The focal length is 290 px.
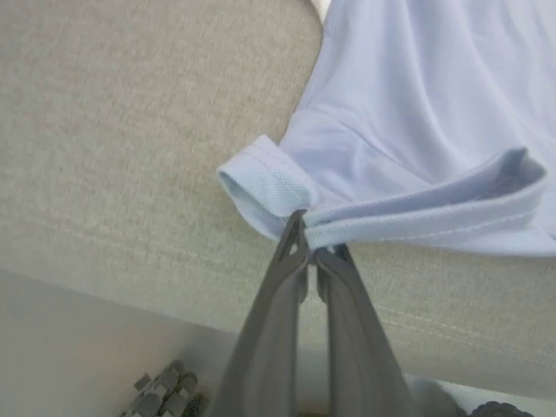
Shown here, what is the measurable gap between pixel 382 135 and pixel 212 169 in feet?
0.333

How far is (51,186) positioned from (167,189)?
5.8cm

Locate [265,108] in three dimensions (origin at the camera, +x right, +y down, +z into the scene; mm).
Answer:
(-7, -58, 163)

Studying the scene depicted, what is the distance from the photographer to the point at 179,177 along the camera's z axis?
0.514 ft

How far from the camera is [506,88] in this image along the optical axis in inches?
7.37

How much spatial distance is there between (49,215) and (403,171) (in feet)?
0.642

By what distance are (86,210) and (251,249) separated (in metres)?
0.089

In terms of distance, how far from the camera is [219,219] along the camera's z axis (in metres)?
0.161

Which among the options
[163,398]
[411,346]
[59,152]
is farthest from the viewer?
[163,398]

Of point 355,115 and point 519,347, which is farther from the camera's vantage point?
point 519,347

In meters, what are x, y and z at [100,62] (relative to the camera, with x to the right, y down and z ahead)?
(-0.096, -0.079, 0.154)

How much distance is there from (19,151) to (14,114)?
0.062ft

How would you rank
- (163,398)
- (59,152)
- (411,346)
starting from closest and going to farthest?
(59,152), (411,346), (163,398)

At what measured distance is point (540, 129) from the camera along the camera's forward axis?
19.0 cm

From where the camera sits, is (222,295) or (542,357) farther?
(542,357)

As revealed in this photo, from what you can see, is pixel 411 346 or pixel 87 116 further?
pixel 411 346

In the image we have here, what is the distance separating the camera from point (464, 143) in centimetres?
17.2

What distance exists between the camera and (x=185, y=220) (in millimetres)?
159

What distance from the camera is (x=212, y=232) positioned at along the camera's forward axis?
16.1 centimetres

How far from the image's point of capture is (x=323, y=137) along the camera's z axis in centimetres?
15.7

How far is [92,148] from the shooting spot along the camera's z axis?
0.497ft

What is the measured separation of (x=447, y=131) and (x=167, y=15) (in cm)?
18.6

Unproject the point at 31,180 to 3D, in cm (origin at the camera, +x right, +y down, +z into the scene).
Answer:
(-12.6, -1.4, 15.0)
